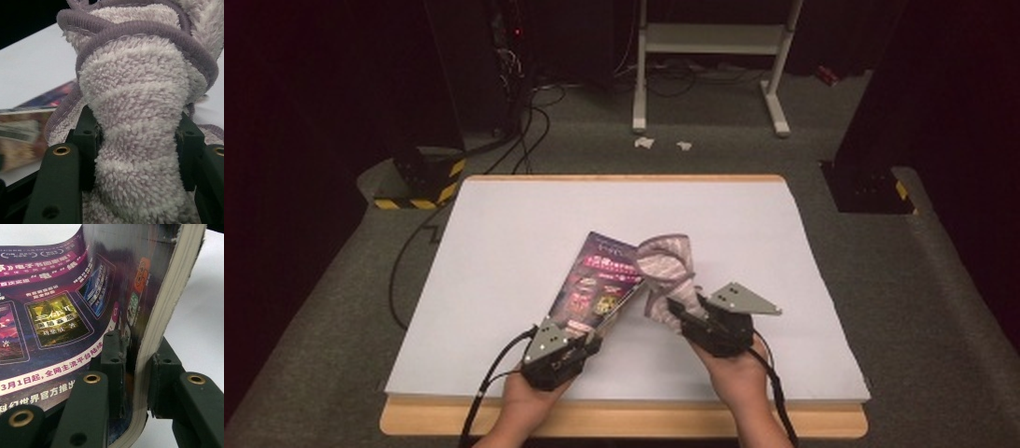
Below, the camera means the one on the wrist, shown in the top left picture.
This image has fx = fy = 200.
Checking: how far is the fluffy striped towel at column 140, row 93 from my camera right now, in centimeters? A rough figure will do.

8 centimeters

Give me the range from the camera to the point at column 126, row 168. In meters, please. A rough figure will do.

0.07 meters

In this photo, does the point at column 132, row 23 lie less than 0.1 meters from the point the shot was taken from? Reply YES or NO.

YES

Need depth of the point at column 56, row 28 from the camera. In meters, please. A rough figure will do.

0.58 meters

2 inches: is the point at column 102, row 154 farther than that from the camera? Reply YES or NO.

YES

